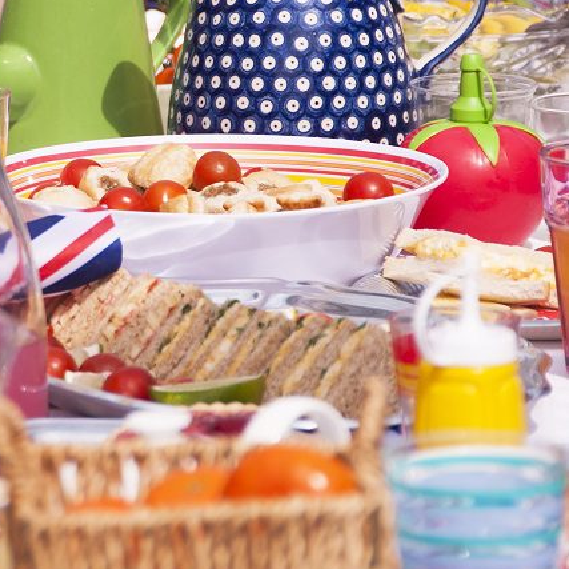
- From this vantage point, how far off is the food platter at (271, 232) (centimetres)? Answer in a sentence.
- Measured from the camera, the food platter at (271, 232) is 181 cm away.
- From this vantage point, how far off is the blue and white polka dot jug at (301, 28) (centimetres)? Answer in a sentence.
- Measured from the camera, the blue and white polka dot jug at (301, 28) is 201 cm away.
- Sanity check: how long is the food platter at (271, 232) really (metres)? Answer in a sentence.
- The estimate for the length of the food platter at (271, 232) is 0.24 m.
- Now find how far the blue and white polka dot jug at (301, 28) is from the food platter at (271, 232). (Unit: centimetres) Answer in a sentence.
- The segment joining the food platter at (271, 232) and the blue and white polka dot jug at (301, 28) has a length of 25 cm.
